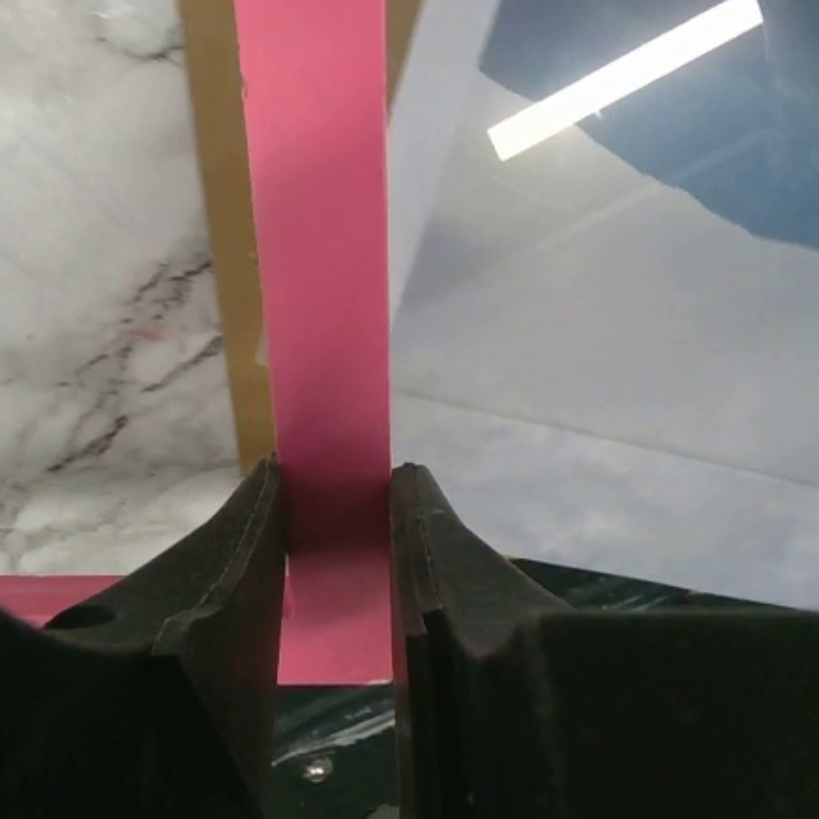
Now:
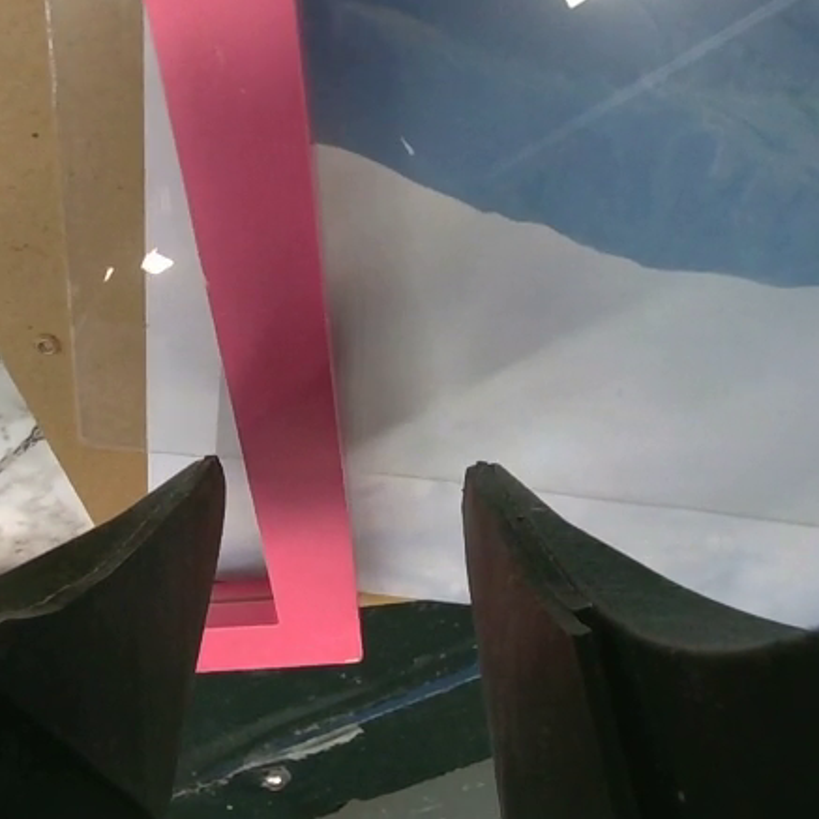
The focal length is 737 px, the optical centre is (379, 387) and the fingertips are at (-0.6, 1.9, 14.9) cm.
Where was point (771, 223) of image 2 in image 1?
out of view
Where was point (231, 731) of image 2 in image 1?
[283, 715]
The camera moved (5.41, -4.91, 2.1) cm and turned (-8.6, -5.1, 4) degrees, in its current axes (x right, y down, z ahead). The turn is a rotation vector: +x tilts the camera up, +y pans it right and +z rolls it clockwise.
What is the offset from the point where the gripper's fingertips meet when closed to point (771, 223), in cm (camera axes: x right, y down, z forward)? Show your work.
Match in image 1: out of view, so can't triangulate
Estimated depth: about 14.6 cm
Right of the camera = (x - centre x) * depth / focal length = (771 - 379) * 14.6 / 737 = 7.8 cm
Down from the camera = (y - centre y) * depth / focal length = (223 - 387) * 14.6 / 737 = -3.2 cm
From the fingertips = (right, down, depth) - fingertips = (7.8, -3.2, 14.6) - (-0.6, 1.9, 14.9) = (8.4, -5.1, -0.3) cm
Would closing now pinch that exact spot? no
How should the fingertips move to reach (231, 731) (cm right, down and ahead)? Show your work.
Match in image 1: (283, 715)
Lens distortion: small
Corrected for the turn = (283, 715) rotated by (8.6, 5.1, -4) degrees = (370, 592)
Parallax in x = 370 - 231 = 139 px
Pixels from centre = 370 - 379 = -9 px
Depth = (focal length * move right - pixels from centre * move ahead) / parallax = (737 * 5.41 - (-9) * 2.1) / 139 = (3987.17 - (-18.9)) / 139 = 4006.07 / 139 = 28.8 cm
Right of the camera: about -5.9 cm
Down from the camera: about 13.6 cm
From the fingertips = (right, down, depth) - fingertips = (-5.9, 13.6, 28.8) - (-0.6, 1.9, 14.9) = (-5.3, 11.7, 13.9) cm
Would closing now pinch that exact spot? no
